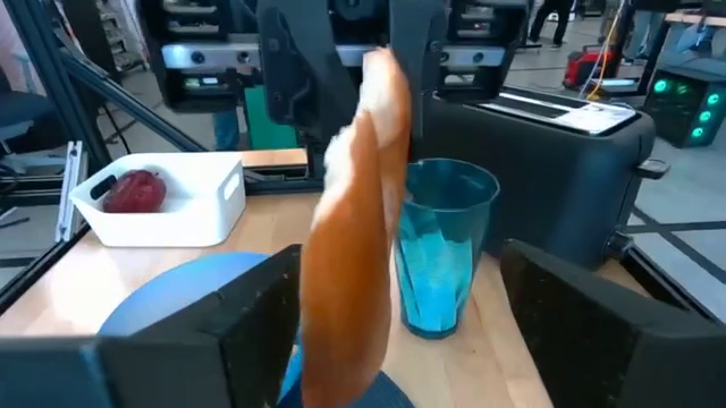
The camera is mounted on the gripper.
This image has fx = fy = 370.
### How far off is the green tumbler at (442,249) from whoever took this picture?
About 292 millimetres.

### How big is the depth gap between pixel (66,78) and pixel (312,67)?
by 368 millimetres

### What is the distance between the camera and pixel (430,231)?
Maybe 284 millimetres.

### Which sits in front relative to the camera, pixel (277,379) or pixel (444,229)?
Closer: pixel (277,379)

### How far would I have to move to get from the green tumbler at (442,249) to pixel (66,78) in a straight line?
Estimated: 568 millimetres.

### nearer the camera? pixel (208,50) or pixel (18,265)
That would be pixel (208,50).

